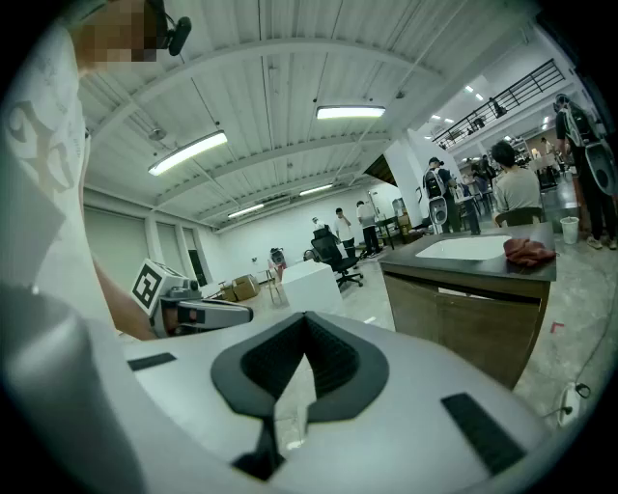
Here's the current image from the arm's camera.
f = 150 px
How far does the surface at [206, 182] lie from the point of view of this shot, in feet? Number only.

7.8

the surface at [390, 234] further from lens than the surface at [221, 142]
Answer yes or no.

Yes.

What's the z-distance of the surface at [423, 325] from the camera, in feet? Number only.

1.9

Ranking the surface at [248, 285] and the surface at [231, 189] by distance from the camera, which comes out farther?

surface at [248, 285]

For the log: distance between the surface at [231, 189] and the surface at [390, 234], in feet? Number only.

15.0

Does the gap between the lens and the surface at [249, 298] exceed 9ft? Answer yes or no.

Yes.

